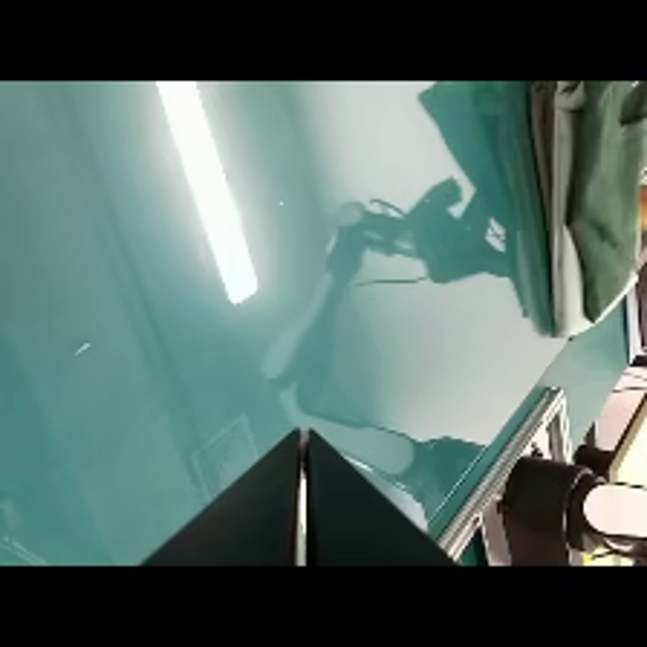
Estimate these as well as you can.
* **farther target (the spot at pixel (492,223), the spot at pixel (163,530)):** spot at pixel (492,223)
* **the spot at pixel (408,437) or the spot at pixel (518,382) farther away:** spot at pixel (518,382)
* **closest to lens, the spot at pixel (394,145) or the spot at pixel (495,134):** spot at pixel (394,145)
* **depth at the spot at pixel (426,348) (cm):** 62.8
